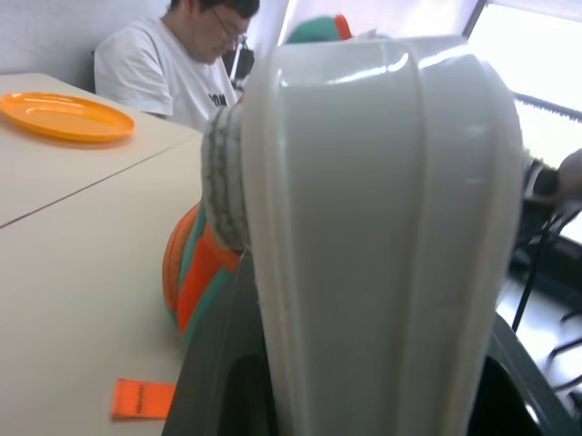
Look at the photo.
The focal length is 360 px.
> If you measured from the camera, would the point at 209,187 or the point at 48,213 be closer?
Of the two, the point at 209,187 and the point at 48,213, the one nearest the camera is the point at 209,187.
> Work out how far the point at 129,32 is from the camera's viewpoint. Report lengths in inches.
In camera coordinates, the point at 129,32 has a depth of 33.1 inches.
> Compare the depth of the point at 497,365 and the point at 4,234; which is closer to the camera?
Comparing how far the point at 497,365 and the point at 4,234 are from the camera, the nearer is the point at 497,365.
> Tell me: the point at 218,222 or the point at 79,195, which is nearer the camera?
Of the point at 218,222 and the point at 79,195, the lower depth value goes to the point at 218,222.
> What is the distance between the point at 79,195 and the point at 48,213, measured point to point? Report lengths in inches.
Taking depth into account, the point at 79,195 and the point at 48,213 are 1.8 inches apart.
